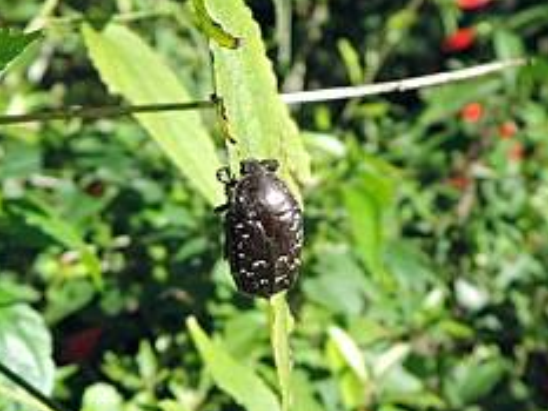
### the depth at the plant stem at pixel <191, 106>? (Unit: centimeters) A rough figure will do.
About 25 cm from the camera.

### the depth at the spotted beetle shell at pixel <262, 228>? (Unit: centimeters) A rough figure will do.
About 25 cm from the camera.

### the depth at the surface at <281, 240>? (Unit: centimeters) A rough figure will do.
About 25 cm from the camera.

